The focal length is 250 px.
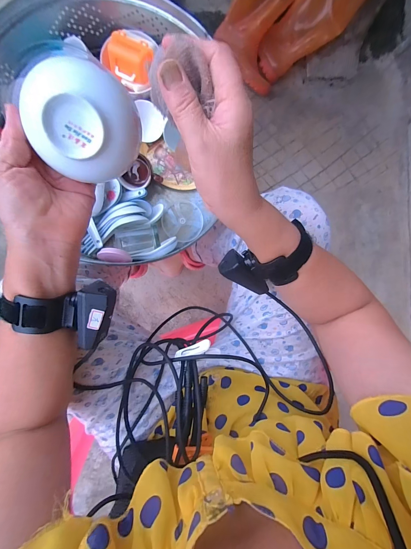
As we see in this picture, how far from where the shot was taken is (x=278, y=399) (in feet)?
1.218

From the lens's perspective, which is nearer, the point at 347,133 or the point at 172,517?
the point at 172,517

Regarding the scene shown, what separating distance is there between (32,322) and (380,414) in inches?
12.17

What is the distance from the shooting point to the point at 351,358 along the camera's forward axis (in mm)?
262

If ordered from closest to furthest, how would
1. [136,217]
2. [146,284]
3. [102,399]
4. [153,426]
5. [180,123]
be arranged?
[180,123] → [102,399] → [153,426] → [136,217] → [146,284]

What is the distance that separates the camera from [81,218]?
246 mm

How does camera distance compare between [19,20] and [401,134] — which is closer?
[19,20]

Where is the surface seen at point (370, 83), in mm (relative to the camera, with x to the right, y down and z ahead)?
(651, -751, 977)

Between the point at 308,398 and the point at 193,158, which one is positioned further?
the point at 308,398

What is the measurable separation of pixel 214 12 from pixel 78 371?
1285 mm

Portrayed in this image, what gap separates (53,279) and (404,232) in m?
1.242

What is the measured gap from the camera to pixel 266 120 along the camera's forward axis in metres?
0.926

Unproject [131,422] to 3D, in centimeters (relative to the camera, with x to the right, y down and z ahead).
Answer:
(-10.9, 21.8, 36.6)

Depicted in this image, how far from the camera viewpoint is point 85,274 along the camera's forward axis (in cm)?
39.4

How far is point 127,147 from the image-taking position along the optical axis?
231 mm

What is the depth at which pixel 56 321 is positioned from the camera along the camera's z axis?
250 millimetres

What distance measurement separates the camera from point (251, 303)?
389 mm

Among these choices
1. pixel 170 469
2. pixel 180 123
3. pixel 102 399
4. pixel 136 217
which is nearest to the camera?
pixel 180 123

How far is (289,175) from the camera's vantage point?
0.956 meters

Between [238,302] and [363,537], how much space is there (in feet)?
0.943

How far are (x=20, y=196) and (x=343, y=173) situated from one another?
109.5 cm

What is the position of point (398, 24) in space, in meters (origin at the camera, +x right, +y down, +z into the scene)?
(0.765, -0.989, 0.984)

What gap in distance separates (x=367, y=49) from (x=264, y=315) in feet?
4.150
